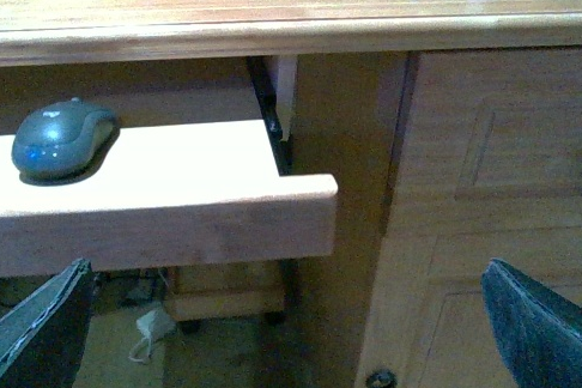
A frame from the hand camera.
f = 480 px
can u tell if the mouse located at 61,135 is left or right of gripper Going by the photo, left.
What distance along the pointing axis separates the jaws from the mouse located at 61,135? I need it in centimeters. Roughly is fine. 18cm along the approach axis.
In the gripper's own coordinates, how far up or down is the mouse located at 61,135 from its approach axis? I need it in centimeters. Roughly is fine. You'd move 5cm down.
